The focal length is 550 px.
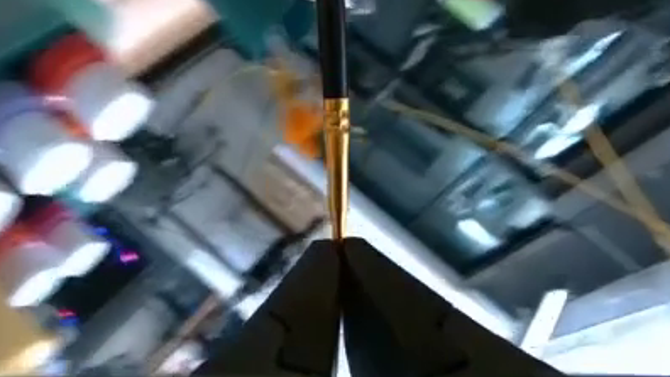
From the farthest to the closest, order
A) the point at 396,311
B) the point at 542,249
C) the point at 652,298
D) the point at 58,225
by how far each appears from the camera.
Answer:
the point at 542,249 → the point at 652,298 → the point at 58,225 → the point at 396,311

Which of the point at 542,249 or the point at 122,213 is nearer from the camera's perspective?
the point at 122,213

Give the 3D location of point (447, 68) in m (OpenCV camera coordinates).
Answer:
(0.791, -0.856, 3.914)

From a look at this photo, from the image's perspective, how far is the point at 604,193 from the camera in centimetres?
392.3

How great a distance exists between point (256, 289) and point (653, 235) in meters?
2.71

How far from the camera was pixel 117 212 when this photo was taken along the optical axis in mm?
2972

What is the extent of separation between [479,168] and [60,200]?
13.650 ft

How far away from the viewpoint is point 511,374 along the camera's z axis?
2.28 inches

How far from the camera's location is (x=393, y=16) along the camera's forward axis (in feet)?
11.60

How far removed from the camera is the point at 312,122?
0.29 metres

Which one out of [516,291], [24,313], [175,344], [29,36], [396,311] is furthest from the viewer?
[516,291]

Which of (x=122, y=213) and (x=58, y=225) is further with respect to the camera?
(x=122, y=213)

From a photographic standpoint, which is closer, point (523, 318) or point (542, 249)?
point (542, 249)

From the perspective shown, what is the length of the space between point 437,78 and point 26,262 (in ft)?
12.85

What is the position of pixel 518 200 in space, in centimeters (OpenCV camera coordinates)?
(139.4, 8.5, 430.2)

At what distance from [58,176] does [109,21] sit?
7.1cm

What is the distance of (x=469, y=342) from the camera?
0.07 metres

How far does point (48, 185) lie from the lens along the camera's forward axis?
0.677ft

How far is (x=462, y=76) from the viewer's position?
389.4 centimetres

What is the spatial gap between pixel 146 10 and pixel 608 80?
144.61 inches

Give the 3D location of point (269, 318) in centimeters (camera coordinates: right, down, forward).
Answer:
(-0.9, 1.7, 7.1)

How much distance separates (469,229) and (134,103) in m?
4.61

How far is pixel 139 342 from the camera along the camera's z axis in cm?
343.9
